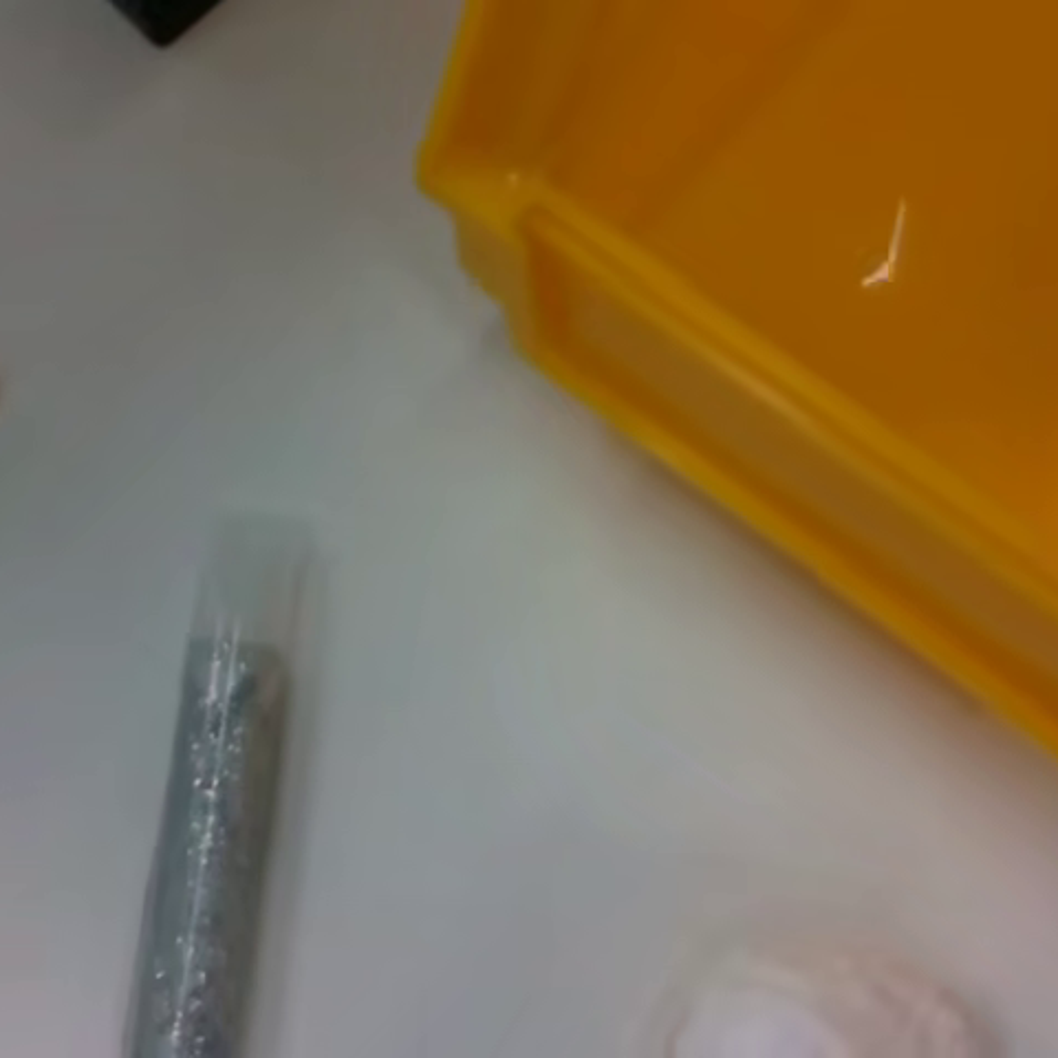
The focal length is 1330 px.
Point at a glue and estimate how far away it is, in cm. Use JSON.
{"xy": [212, 838], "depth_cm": 19.6}
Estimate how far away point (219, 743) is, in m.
0.200
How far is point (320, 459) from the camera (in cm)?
21.5
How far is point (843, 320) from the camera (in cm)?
21.4
